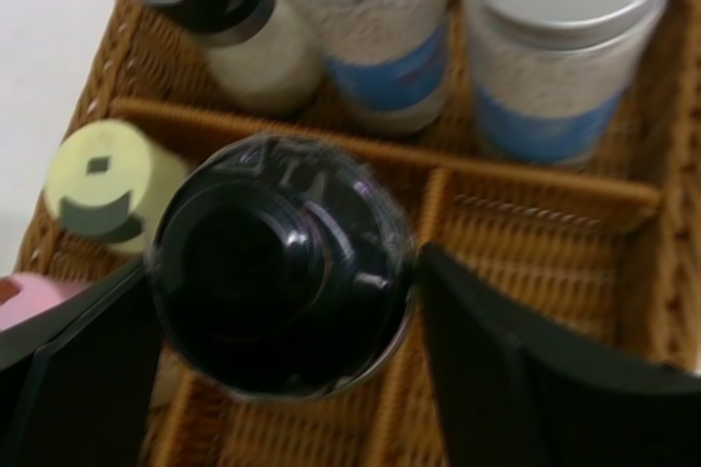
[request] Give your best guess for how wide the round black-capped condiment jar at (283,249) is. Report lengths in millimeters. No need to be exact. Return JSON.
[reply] {"result_mm": 55}
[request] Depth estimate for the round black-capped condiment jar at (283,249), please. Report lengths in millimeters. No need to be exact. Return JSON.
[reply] {"result_mm": 106}
